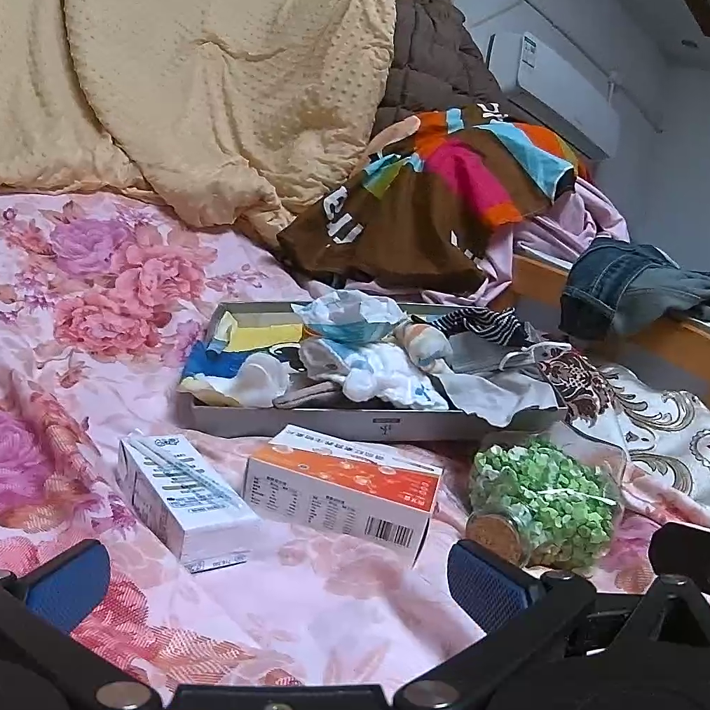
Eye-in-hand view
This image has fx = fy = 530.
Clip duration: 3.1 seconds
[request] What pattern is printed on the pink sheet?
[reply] Large flowers
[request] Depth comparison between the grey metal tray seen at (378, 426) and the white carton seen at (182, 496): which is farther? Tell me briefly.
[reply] That's the grey metal tray.
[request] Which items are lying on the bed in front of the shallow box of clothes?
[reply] A white carton, an orange and white box, and a glass jar
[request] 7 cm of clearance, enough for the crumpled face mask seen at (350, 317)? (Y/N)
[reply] Y.
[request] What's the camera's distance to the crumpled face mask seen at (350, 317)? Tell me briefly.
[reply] Somewhere near 46.1 cm.
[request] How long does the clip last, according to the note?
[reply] The clip lasts 3.1 seconds.
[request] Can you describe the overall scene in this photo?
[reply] A bed with a pink floral sheet holds a shallow grey box of clothes, two cartons and a corked jar of green pieces. Behind them are a bunched-up cream blanket and a colourful brown fabric, with an air conditioner on the wall. Dark gripper parts show along the bottom edge.
